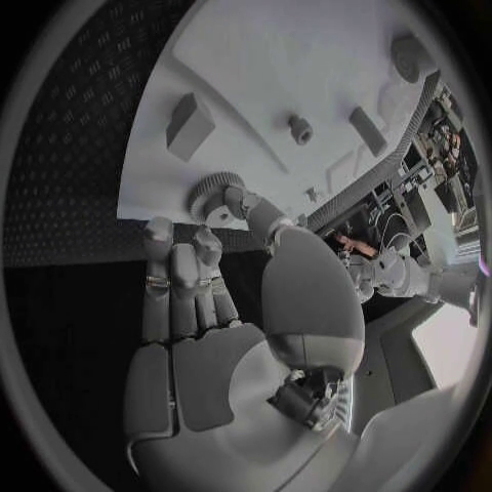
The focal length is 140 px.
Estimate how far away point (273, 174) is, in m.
0.14
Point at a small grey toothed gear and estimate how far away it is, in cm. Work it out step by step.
Position in the image: (214, 185)
Edges: (189, 213), (233, 173)
Size in the image = sqrt((233 - 189)**2 + (213 - 173)**2) = 59 px
Actual size ~ 4.8 cm
Depth = focal length * actual size / size in the image = 140 * 4.8 / 59 = 11.4 cm
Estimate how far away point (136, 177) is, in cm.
7.6
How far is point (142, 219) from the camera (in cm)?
11.2
